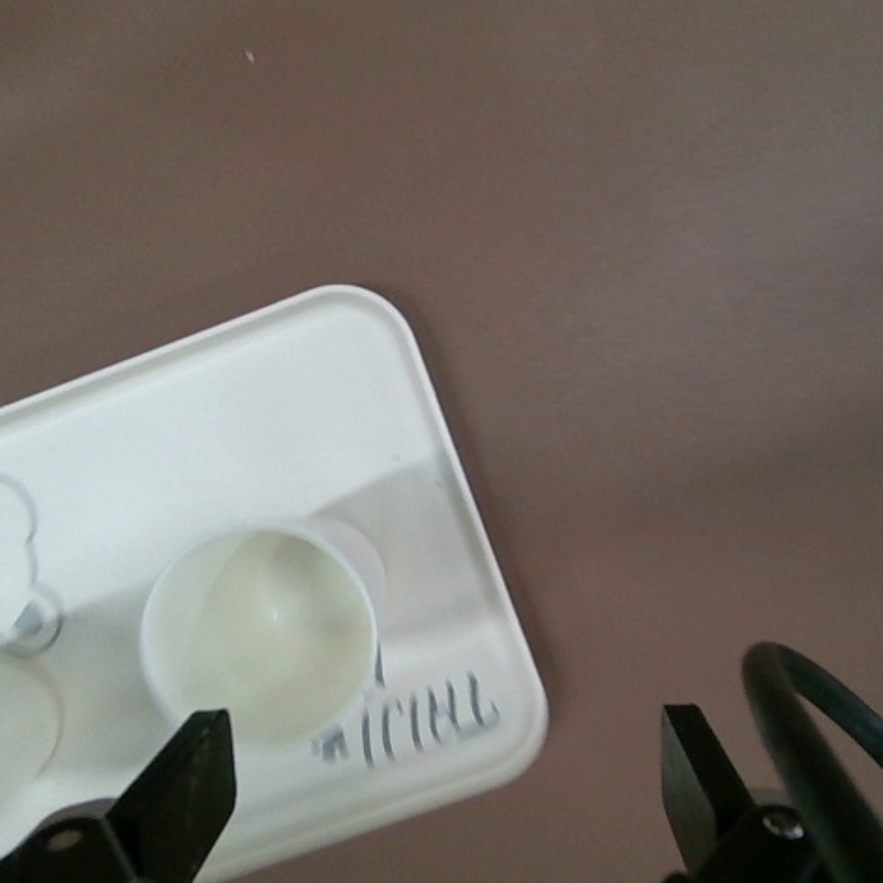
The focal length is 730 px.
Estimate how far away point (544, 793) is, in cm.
31.5
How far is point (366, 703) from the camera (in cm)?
31.0
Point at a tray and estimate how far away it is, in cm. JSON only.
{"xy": [173, 434], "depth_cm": 30.4}
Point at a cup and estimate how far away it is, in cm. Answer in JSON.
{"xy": [259, 630], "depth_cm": 30.7}
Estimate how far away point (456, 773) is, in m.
0.311
